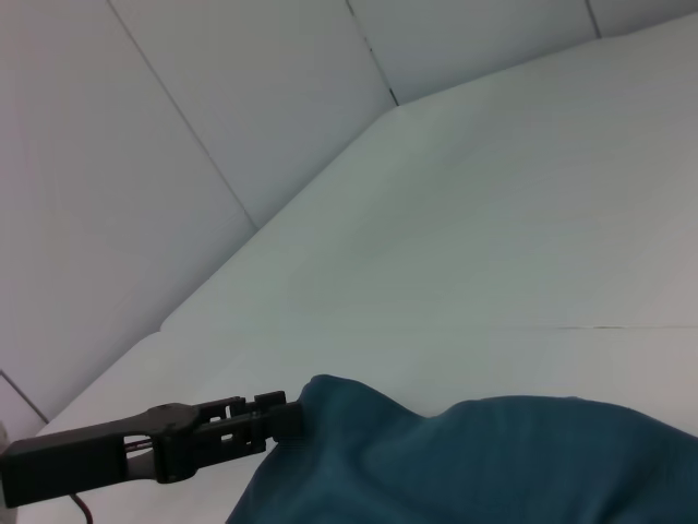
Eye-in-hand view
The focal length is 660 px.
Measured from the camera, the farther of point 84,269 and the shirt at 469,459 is point 84,269.
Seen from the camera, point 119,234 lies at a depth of 0.845 m.
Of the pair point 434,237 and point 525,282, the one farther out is point 434,237.
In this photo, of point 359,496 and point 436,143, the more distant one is point 436,143.
